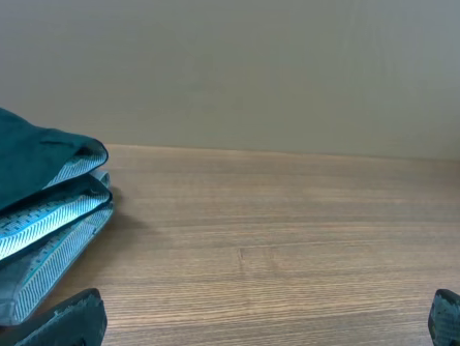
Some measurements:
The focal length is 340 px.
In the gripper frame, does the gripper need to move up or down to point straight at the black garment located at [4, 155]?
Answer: down
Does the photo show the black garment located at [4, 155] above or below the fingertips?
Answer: above
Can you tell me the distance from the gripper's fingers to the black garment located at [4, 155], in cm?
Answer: 31.9
